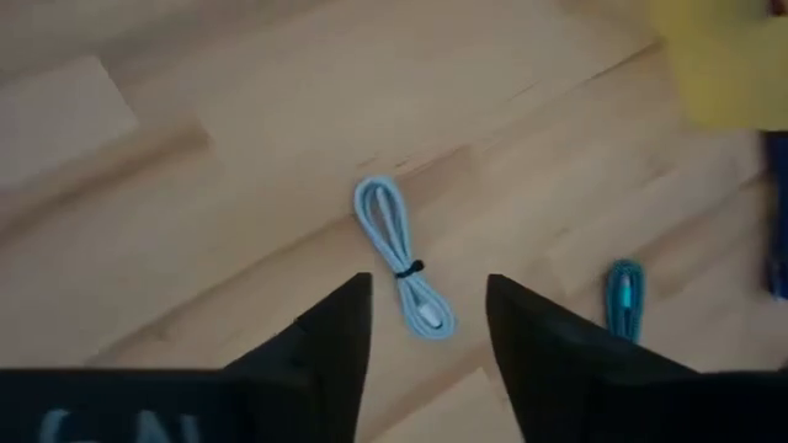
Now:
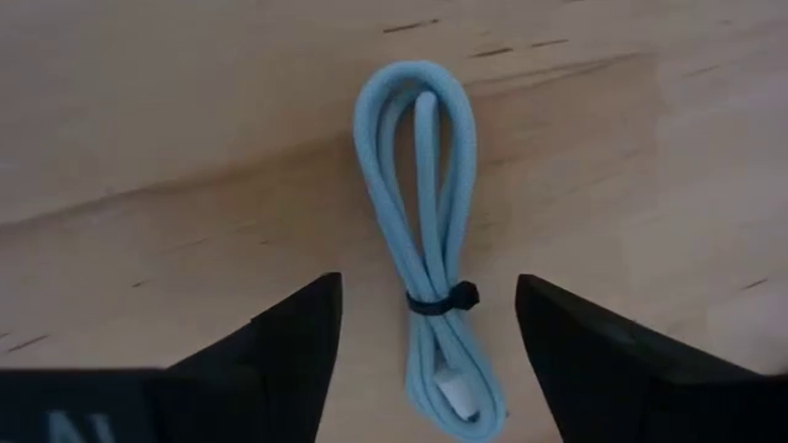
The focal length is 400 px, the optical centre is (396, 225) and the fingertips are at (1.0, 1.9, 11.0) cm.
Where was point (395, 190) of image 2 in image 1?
[377, 228]
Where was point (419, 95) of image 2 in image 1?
[377, 188]
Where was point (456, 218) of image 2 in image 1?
[405, 234]
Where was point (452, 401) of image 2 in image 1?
[428, 318]
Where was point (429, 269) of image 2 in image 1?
[400, 258]
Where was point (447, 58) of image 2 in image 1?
[385, 169]
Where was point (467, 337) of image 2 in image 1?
[426, 284]
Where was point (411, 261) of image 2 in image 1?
[392, 256]
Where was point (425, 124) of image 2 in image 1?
[382, 198]
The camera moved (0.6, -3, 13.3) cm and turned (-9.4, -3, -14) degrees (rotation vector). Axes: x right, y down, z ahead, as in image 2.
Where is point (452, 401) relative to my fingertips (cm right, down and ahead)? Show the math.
Same point in image 1: (428, 318)
Lens distortion: small
Corrected for the turn = (428, 318) rotated by (9.4, 3, 14) degrees = (433, 259)
Shift in y = 259 − 401 = -142 px
Pixels from centre = 259 − 225 = 34 px
Depth = (focal length × move down − pixels from centre × move ahead) ÷ shift = (400 × (-3) − 34 × 13.3) ÷ (-142) = (-1200 − 452.2) ÷ (-142) = -1652.2 ÷ (-142) = 11.6 cm
Right of the camera = (x − centre x) × depth ÷ focal length = (452 − 396) × 11.6 ÷ 400 = 1.6 cm
Down from the camera = (y − centre y) × depth ÷ focal length = (401 − 225) × 11.6 ÷ 400 = 5.1 cm
Offset = (right, down, depth) − fingertips = (1.6, 5.1, 11.6) − (1.0, 1.9, 11.0) = (0.6, 3.2, 0.6) cm
If I closed now, would that point be between the fingertips? no
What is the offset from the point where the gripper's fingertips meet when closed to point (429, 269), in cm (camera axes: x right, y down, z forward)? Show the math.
Same point in image 1: (400, 258)
Lens distortion: small
Corrected for the turn = (400, 258) rotated by (9.4, 3, 14) degrees = (421, 195)
Shift in y = 195 − 269 = -74 px
Pixels from centre = 195 − 225 = -30 px
Depth = (focal length × move down − pixels from centre × move ahead) ÷ shift = (400 × (-3) − (-30) × 13.3) ÷ (-74) = (-1200 − (-399)) ÷ (-74) = -801 ÷ (-74) = 10.8 cm
Right of the camera = (x − centre x) × depth ÷ focal length = (429 − 396) × 10.8 ÷ 400 = 0.9 cm
Down from the camera = (y − centre y) × depth ÷ focal length = (269 − 225) × 10.8 ÷ 400 = 1.2 cm
Offset = (right, down, depth) − fingertips = (0.9, 1.2, 10.8) − (1.0, 1.9, 11.0) = (-0.1, -0.7, -0.2) cm
If I closed now, would that point be between the fingertips? yes
